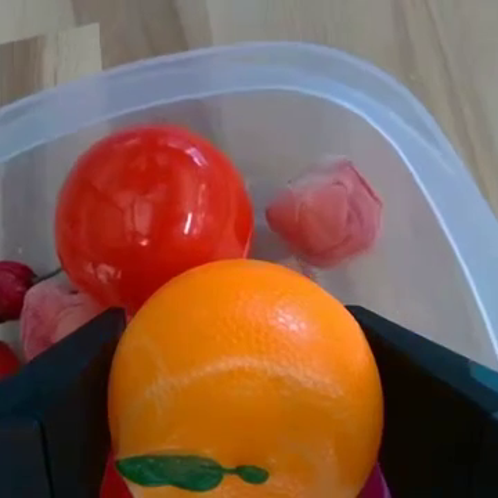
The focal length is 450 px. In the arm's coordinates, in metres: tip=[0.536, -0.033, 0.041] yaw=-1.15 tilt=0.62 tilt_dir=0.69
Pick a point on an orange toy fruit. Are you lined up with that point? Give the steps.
Orange toy fruit: at (245, 374)
Spot straight below the gripper: (240, 328)
Gap right in the picture ≈ 0.005 m
Gap up in the picture ≈ -0.009 m
Picture right, in the arm's axes = (cos(yaw), sin(yaw)) = (cos(-1.15), sin(-1.15)) = (0.408, -0.913)
Picture up, in the arm's axes = (-sin(yaw), cos(yaw)) = (0.913, 0.408)
Move = gap right × picture right + gap up × picture up = 0.005 × (0.408, -0.913) + (-0.009) × (0.913, 0.408) = (-0.006, -0.008) m
Target = tip + move = (0.536, -0.033) + (-0.006, -0.008) = (0.530, -0.041) m
Distance to move = √((-0.006)² + (-0.008)²) = 0.010 m
Lined up (within 0.02 m)? 0.010 < 0.02, so yes
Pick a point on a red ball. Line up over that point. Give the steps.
Red ball: at (151, 208)
Spot straight below the gripper: (240, 328)
Gap right in the picture ≈ -0.018 m
Gap up in the picture ≈ 0.027 m
Picture right, in the arm's axes = (cos(yaw), sin(yaw)) = (cos(-1.15), sin(-1.15)) = (0.408, -0.913)
Picture up, in the arm's axes = (-sin(yaw), cos(yaw)) = (0.913, 0.408)
Move = gap right × picture right + gap up × picture up = -0.018 × (0.408, -0.913) + 0.027 × (0.913, 0.408) = (0.017, 0.027) m
Target = tip + move = (0.536, -0.033) + (0.017, 0.027) = (0.553, -0.006) m
Distance to move = √(0.017² + 0.027²) = 0.032 m
Lined up already (within 0.02 m)? 0.032 ≥ 0.02, so no
